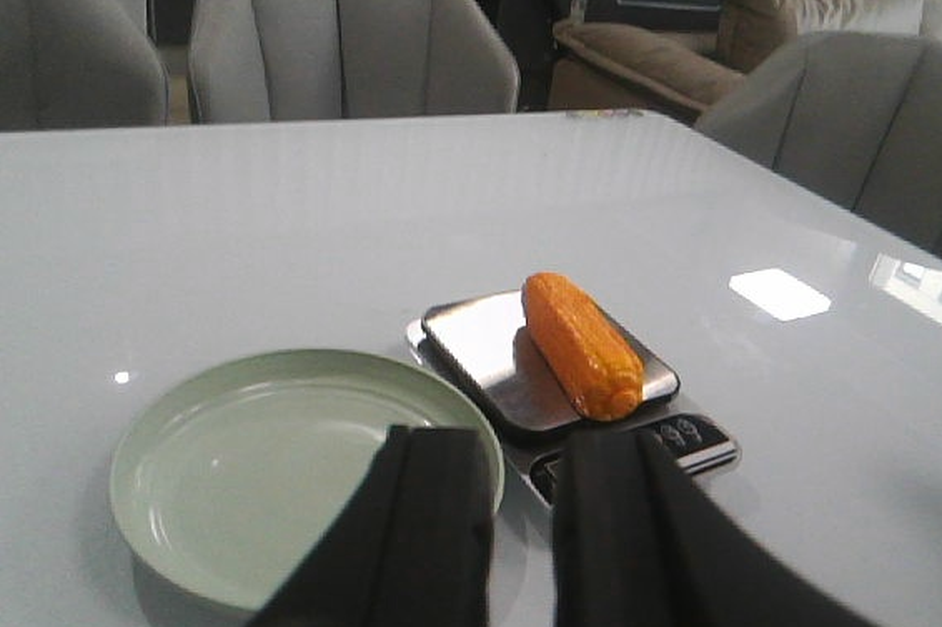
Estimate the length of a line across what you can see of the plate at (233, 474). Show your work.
Real size: about 19.3 cm
Opposite edges: (123, 534), (462, 394)
Size in pixels = sqrt((462 - 123)^2 + (534 - 394)^2) = 367 px
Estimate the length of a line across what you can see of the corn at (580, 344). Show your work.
Real size: about 4.7 cm
Opposite edges: (549, 363), (612, 325)
Size in pixels = sqrt((612 - 549)^2 + (363 - 325)^2) = 74 px
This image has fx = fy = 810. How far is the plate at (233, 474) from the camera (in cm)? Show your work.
Depth = focal length * real size / size in pixels = 810 * 19.3 / 367 = 42.6 cm
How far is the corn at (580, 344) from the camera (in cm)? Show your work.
Depth = focal length * real size / size in pixels = 810 * 4.7 / 74 = 51.4 cm
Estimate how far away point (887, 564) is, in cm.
47.8
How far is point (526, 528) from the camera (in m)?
0.454
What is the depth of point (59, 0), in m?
0.961
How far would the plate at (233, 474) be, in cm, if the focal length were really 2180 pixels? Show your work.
Depth = focal length * real size / size in pixels = 2180 * 19.3 / 367 = 114.6 cm
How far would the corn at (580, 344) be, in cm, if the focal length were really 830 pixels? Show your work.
Depth = focal length * real size / size in pixels = 830 * 4.7 / 74 = 52.7 cm
